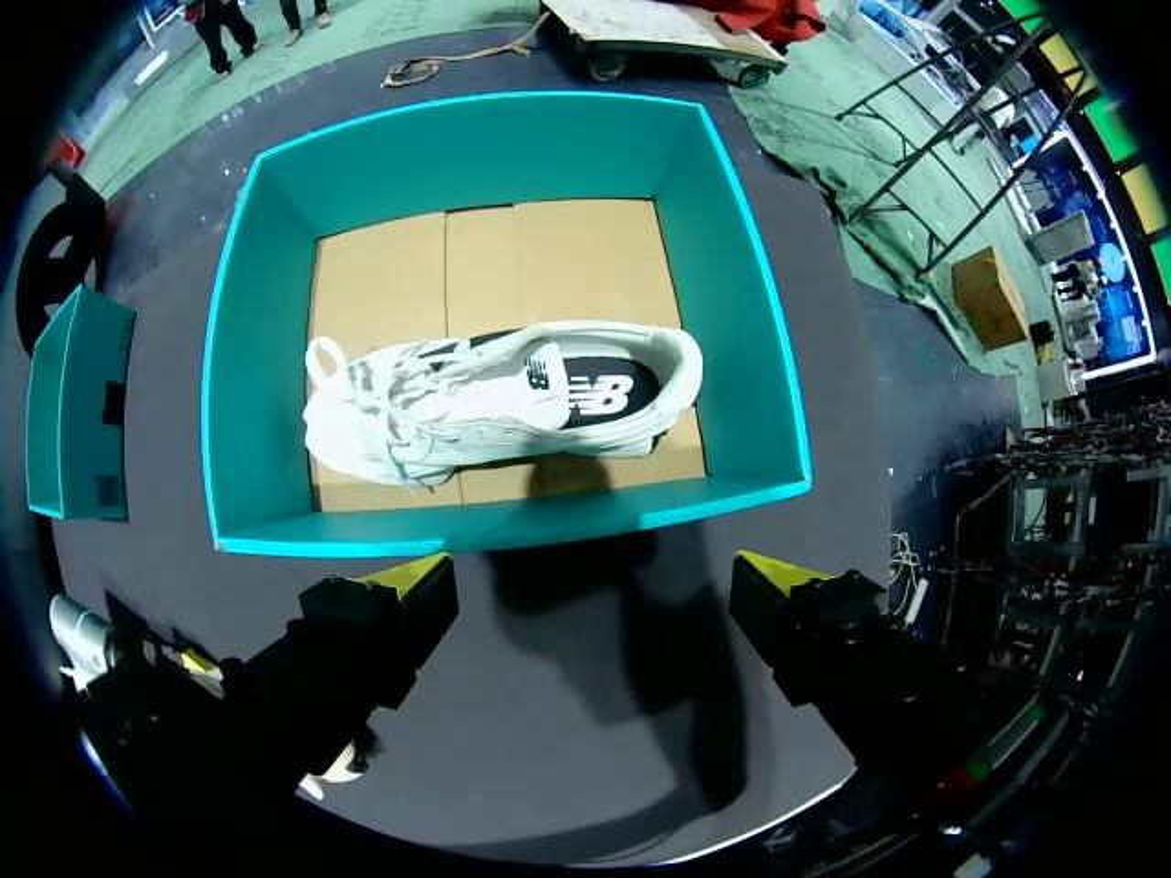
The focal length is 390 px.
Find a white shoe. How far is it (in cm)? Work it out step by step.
Pixel: (496, 403)
Endpoints: (499, 334), (507, 460)
Size in pixels = √((507 - 499)² + (460 - 334)²) = 126 px
Physical size ≈ 7.5 cm
Depth = focal length · physical size / size in pixels = 390 · 7.5 / 126 = 23.2 cm
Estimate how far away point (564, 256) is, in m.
0.334
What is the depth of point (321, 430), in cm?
23.3
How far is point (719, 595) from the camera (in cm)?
32.9
